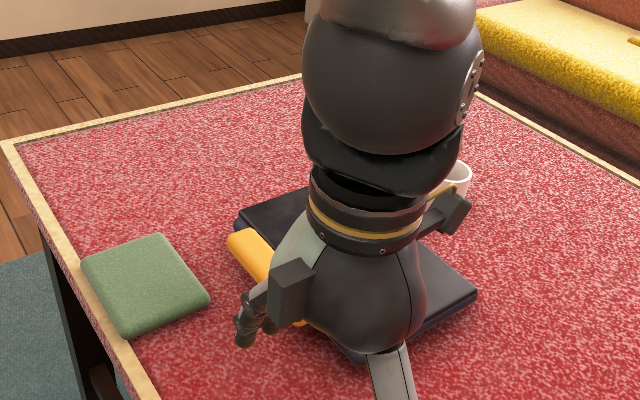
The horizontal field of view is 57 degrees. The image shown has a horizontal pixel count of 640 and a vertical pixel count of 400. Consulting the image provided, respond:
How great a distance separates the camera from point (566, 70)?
2.078 metres

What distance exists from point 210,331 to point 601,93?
1.826 m

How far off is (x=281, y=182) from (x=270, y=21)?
283.1cm

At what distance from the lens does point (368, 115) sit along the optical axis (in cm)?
22.6

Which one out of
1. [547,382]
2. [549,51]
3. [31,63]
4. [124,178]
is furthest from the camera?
[31,63]

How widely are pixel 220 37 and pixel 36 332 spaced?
2095 mm

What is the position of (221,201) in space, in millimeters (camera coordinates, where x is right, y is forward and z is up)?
(-132, 782, -2)

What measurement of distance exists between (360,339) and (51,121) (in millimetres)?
2362

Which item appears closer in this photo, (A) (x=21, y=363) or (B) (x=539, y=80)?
(A) (x=21, y=363)

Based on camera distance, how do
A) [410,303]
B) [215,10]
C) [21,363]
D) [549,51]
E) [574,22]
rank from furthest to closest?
[215,10], [574,22], [549,51], [21,363], [410,303]

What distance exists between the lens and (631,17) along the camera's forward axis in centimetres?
237.4

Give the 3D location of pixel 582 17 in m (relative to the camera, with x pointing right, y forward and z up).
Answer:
(1.098, 2.441, 0.763)

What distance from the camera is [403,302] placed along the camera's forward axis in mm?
290

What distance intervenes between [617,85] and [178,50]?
6.745 feet

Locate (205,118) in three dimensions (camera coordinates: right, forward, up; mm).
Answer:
(-187, 951, 133)

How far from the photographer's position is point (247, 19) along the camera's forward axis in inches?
135.22

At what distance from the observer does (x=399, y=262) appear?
0.950ft

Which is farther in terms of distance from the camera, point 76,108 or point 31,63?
point 31,63

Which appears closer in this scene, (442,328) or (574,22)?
(442,328)

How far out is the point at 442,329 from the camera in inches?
25.17

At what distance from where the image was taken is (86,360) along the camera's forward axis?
1.069m

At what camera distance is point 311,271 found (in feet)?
0.960

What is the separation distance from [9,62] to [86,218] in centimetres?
239.6
